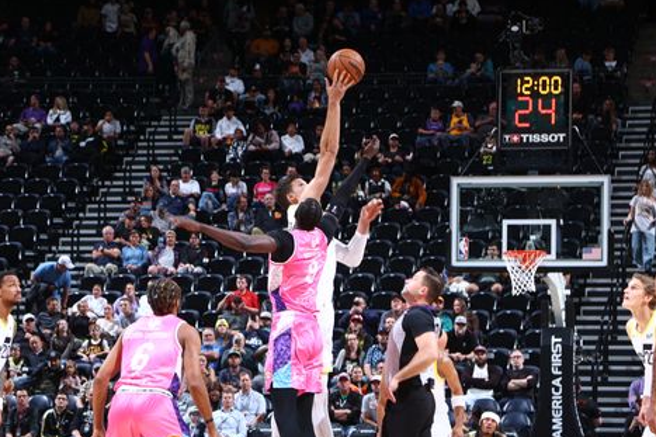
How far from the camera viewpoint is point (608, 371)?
803 inches

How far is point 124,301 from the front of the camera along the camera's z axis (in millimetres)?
20485

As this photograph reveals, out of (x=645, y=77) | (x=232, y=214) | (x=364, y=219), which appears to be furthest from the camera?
(x=645, y=77)

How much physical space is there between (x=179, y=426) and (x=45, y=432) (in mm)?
10475

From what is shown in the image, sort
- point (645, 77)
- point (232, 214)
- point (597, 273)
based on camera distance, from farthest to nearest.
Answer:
point (645, 77)
point (232, 214)
point (597, 273)

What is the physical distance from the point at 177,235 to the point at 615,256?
6.73 m

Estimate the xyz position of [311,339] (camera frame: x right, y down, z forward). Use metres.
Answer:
(-0.11, 0.81, 10.03)

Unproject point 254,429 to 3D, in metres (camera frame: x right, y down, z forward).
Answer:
(-0.89, 2.58, 18.14)

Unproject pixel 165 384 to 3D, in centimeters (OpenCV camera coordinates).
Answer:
(-93, 94, 843)

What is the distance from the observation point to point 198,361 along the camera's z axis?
8.48 metres

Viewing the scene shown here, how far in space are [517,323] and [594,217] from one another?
301 cm

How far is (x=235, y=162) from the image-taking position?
24809 millimetres

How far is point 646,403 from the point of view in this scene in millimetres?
9521

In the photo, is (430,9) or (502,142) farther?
(430,9)

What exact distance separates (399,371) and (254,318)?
1088cm

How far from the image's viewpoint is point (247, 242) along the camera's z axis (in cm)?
898

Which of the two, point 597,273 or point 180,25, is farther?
point 180,25

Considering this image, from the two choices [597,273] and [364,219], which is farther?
[597,273]

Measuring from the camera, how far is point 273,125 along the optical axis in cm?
2585

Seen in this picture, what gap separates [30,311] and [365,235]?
12.0 m

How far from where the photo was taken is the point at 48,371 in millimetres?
19256

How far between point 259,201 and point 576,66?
678 cm

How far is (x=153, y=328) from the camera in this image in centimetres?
858
